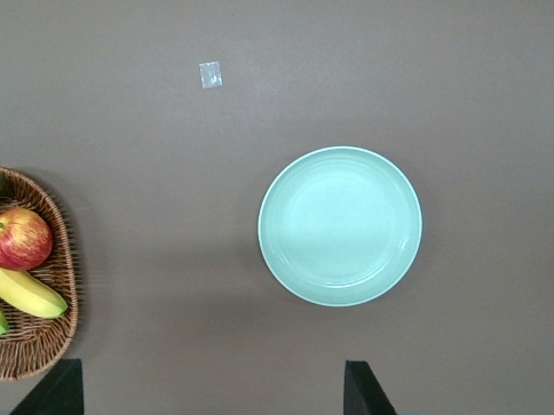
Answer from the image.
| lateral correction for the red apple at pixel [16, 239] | Left. |
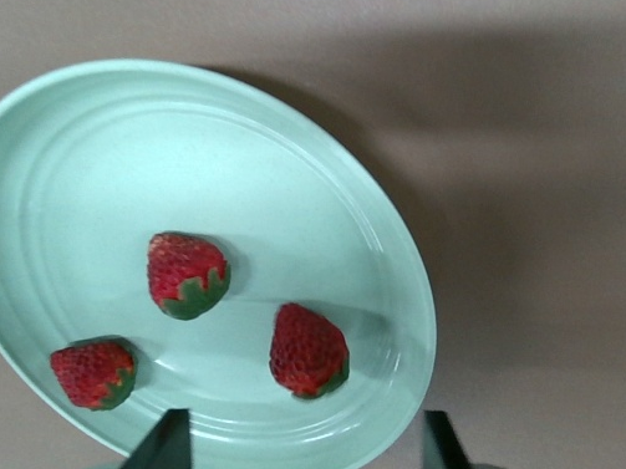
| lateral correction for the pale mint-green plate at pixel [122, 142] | Left. |
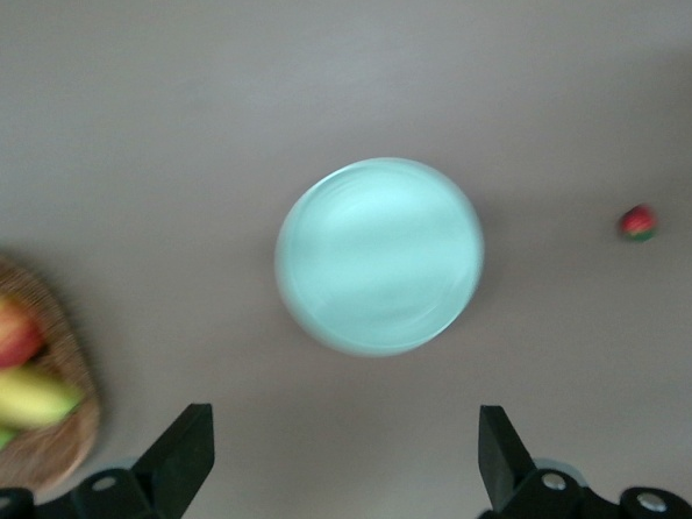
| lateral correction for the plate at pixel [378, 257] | Right. |
